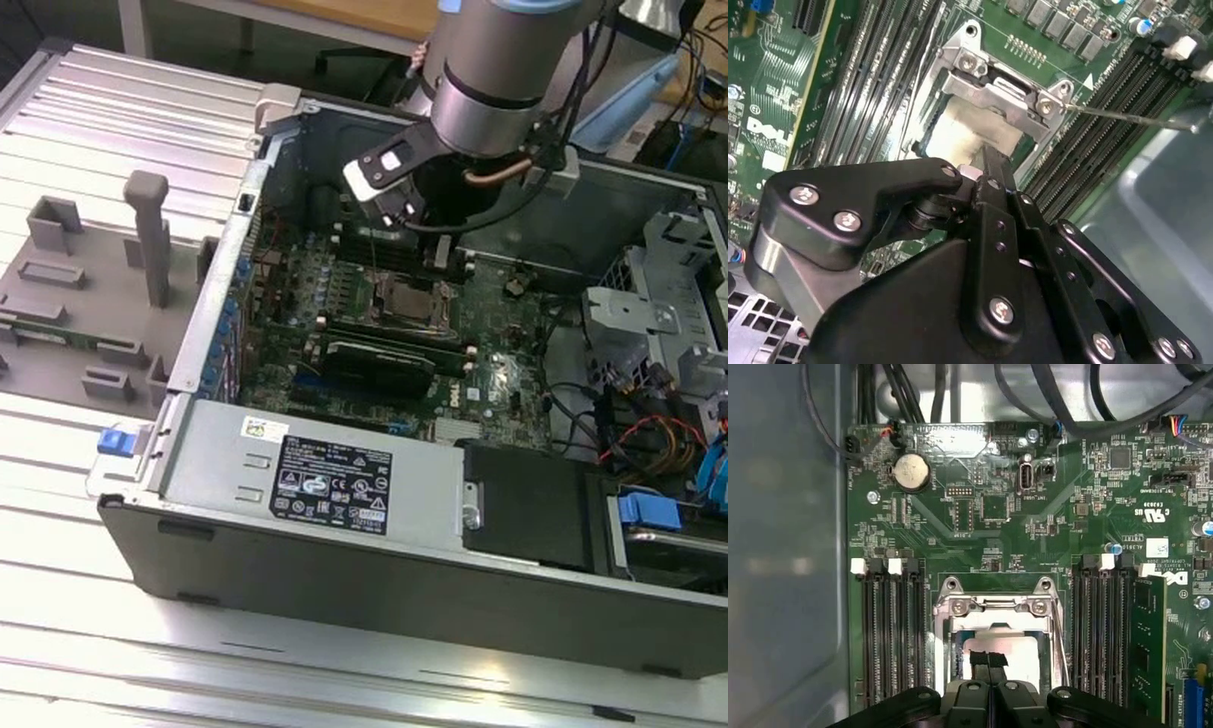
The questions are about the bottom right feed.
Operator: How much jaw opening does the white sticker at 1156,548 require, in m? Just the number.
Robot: 0.013
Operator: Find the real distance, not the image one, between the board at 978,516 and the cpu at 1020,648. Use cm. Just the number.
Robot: 8.1
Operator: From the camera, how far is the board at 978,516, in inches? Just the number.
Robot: 7.1
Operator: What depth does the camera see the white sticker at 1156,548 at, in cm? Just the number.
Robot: 17.8
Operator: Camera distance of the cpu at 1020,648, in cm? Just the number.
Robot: 17.2
